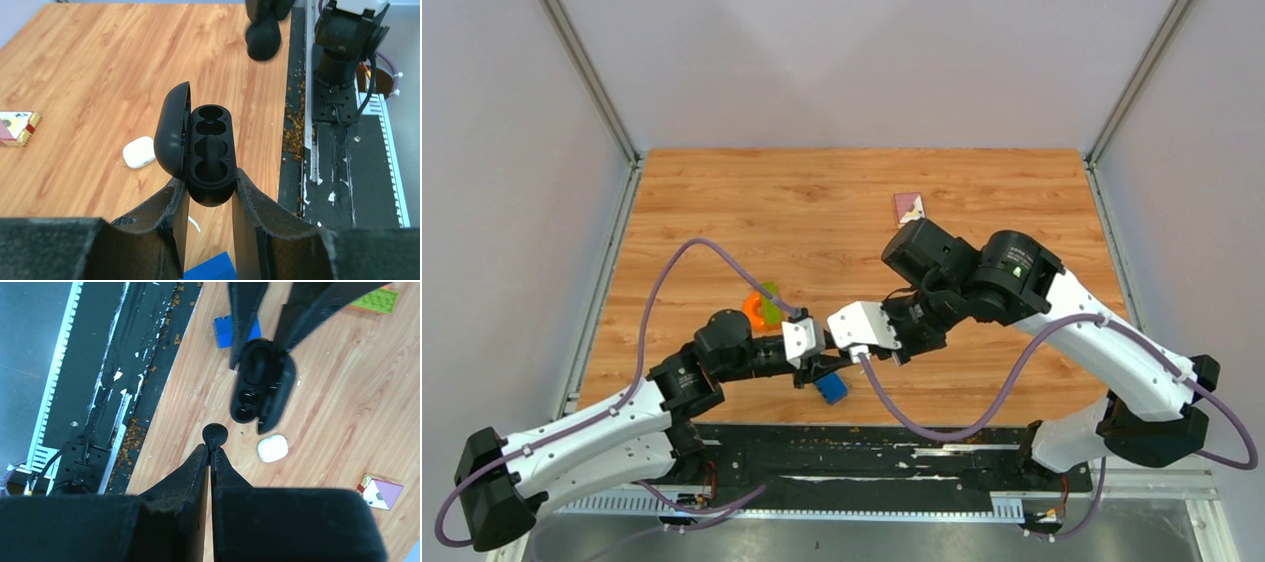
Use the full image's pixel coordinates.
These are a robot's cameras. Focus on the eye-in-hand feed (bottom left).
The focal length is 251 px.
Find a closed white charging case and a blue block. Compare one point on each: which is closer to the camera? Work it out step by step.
Closed white charging case: at (272, 448), depth ≈ 44.6 cm
Blue block: at (224, 333), depth ≈ 36.4 cm
Comparison: 36.4 < 44.6
Closer: blue block
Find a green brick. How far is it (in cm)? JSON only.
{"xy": [375, 299], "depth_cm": 38.8}
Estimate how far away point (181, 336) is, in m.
0.396
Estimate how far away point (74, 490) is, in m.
0.406
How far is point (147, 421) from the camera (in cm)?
43.5
